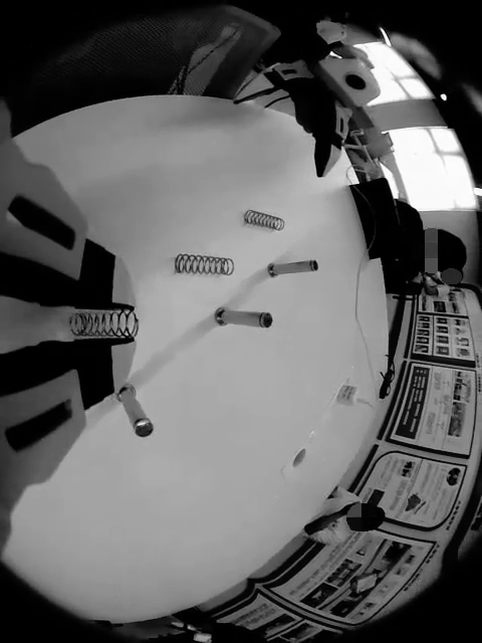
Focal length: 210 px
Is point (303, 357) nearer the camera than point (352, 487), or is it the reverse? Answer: point (303, 357)
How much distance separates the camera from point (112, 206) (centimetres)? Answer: approx. 12.5 centimetres
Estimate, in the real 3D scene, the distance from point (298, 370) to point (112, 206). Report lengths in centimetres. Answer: approx. 29.3 centimetres
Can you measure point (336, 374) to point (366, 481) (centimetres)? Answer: approx. 183.0 centimetres
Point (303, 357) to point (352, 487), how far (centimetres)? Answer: approx. 195.5 centimetres
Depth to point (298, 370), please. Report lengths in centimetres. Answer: approx. 28.8 centimetres
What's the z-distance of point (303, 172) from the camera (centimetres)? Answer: approx. 27.7 centimetres
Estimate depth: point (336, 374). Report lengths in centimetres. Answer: approx. 38.4 centimetres
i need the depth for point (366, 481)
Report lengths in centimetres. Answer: approx. 121.9 centimetres
